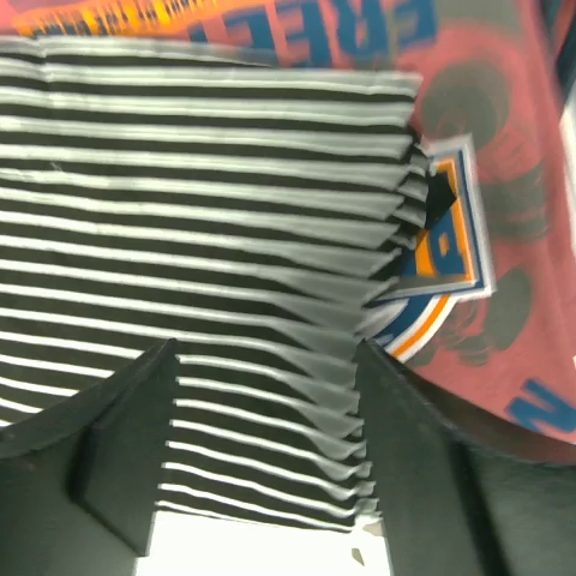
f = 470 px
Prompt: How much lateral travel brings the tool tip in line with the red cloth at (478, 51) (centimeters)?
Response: Roughly 7.9 centimeters right.

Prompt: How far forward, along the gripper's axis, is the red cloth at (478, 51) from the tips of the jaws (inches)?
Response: 3.9 inches or so.

